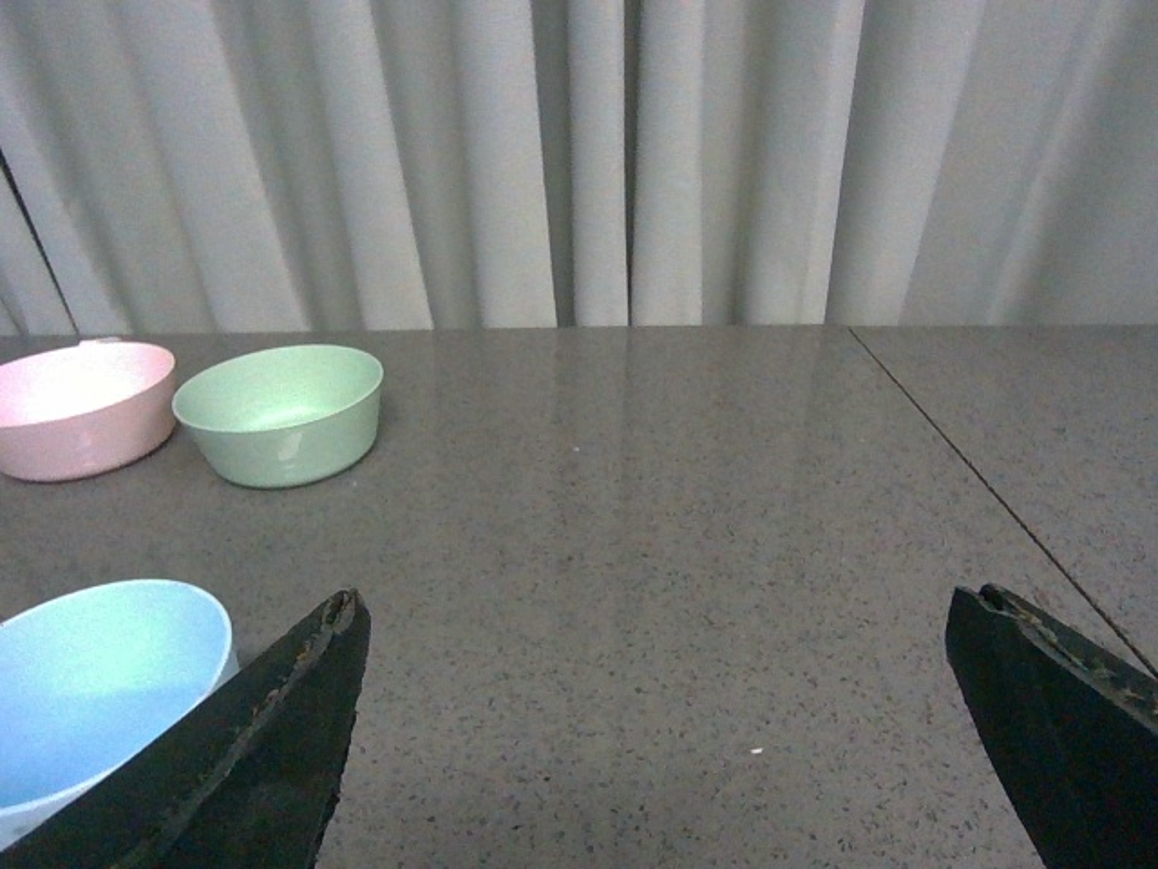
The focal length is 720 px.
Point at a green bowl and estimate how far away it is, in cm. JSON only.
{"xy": [299, 433], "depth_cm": 38.4}
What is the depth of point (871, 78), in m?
0.56
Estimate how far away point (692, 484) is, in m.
0.41
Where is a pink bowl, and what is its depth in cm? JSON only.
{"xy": [105, 408], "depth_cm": 40.2}
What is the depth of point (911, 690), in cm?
28.0
